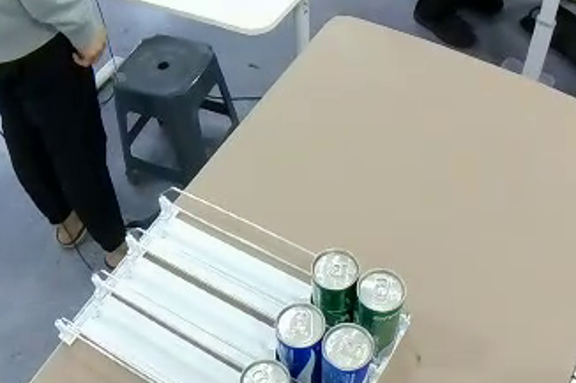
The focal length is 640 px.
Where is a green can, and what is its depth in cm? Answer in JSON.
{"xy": [382, 292], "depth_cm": 65.1}
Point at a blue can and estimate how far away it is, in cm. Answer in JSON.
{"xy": [347, 348], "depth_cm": 62.2}
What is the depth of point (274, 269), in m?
0.834
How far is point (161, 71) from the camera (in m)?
1.758
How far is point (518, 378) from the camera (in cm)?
73.4
